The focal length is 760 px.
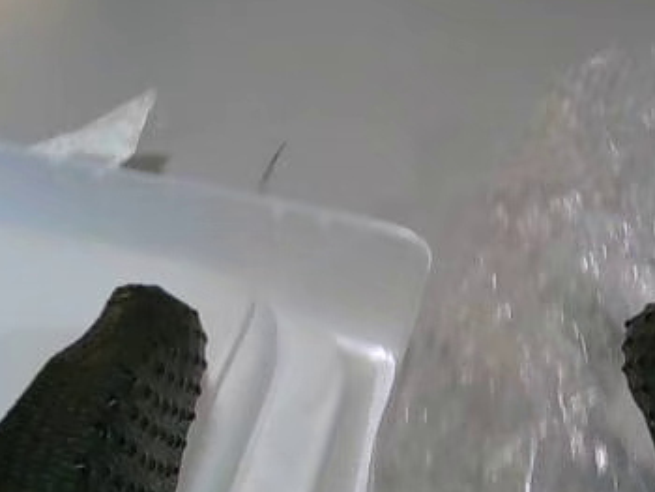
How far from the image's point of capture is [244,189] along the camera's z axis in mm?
203

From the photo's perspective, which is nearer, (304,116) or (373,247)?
(373,247)

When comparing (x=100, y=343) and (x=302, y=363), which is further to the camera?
(x=302, y=363)

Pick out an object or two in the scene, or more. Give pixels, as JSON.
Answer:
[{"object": "white tray", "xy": [49, 332]}]

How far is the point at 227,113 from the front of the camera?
24.0 cm

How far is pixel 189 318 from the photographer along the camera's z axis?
98 millimetres

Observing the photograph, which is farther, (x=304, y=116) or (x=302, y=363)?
(x=304, y=116)

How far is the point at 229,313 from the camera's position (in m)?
0.126

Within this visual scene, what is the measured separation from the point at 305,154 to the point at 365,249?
0.296ft

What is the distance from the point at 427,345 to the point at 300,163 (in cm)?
9.0

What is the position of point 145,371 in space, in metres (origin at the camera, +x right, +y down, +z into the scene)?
(-0.019, 0.013, 0.079)

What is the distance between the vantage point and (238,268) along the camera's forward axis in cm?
13.6

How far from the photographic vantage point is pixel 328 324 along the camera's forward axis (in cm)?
12.7

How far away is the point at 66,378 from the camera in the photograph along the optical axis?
0.074 meters

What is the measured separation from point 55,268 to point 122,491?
0.251 ft

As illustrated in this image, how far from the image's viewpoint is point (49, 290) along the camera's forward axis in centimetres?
13.4

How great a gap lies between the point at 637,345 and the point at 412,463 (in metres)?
0.040

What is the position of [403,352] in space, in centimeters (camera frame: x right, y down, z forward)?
(1.2, 1.7, 12.3)
